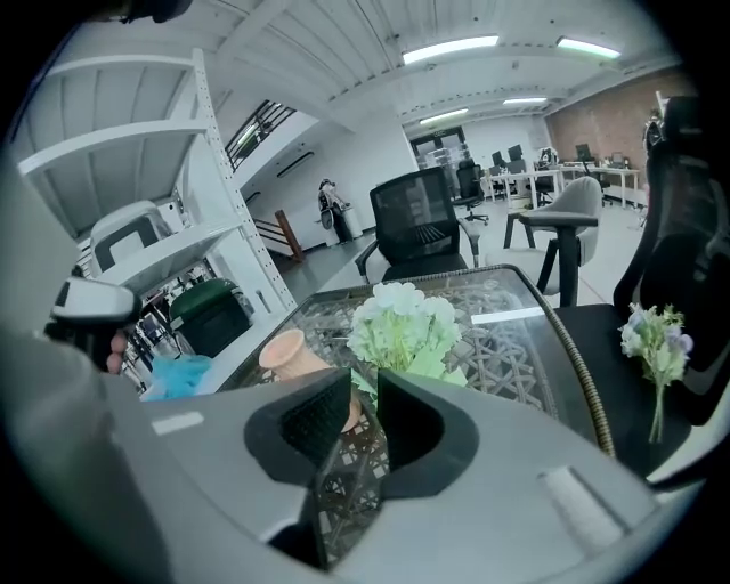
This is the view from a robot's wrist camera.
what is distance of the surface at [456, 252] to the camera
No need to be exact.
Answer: 37in
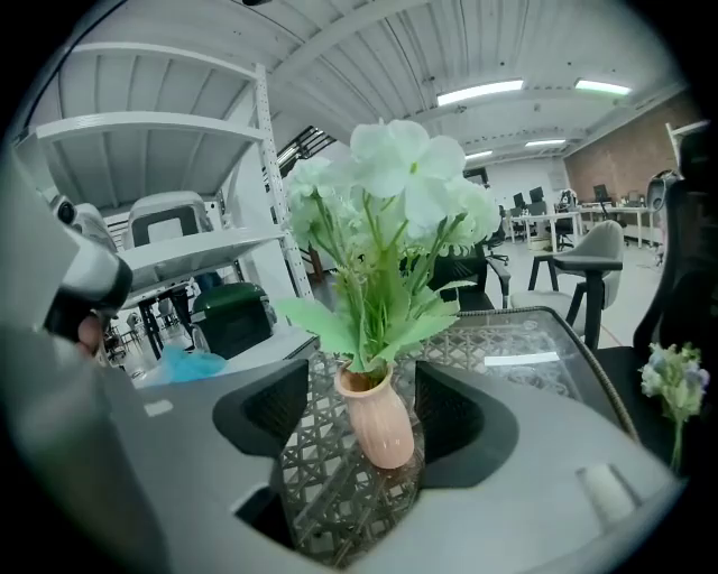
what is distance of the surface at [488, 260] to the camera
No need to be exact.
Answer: 30in
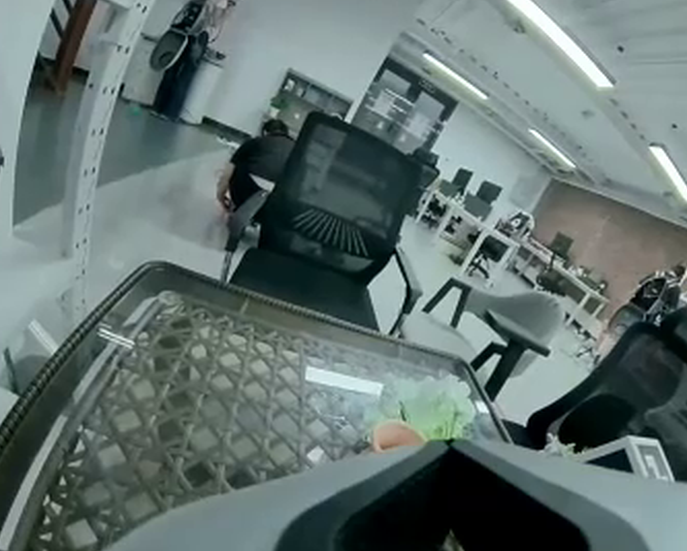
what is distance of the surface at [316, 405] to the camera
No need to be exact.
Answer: 15in
